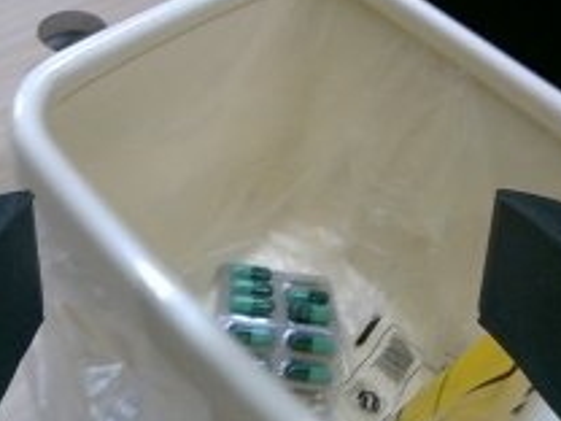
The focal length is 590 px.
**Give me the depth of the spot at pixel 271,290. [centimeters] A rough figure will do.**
Around 28 centimeters.

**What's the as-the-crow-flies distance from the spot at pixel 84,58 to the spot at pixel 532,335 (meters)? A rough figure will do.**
Around 0.14 meters.

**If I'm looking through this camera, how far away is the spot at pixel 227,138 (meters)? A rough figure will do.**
Around 0.26 meters.

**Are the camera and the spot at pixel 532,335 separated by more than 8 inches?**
No.

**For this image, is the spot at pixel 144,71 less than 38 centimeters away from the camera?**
Yes.

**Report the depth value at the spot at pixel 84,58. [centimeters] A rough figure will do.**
Around 17 centimeters.

